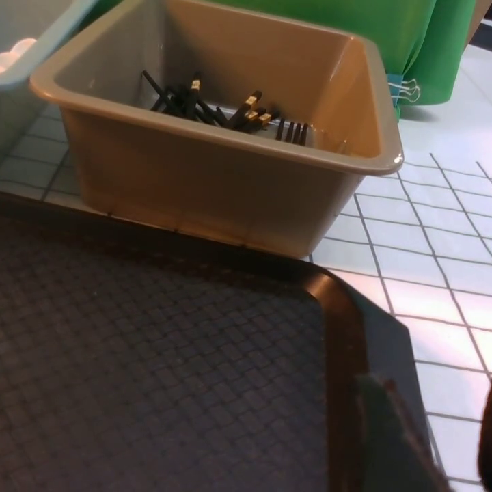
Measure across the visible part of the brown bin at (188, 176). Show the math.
True size ≈ 22.1 cm
Edges: (31, 81), (401, 162)
Size in the image = √((401 − 31)² + (162 − 81)²) = 379 px
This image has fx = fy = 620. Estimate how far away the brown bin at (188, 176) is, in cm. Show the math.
Distance = focal length × true size / size in the image = 620 × 22.1 / 379 = 36.2 cm
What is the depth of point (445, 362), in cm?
35.8
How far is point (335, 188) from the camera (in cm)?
37.0
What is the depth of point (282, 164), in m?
0.358
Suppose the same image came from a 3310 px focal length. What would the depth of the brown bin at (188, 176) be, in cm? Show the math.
Distance = focal length × true size / size in the image = 3310 × 22.1 / 379 = 193.0 cm
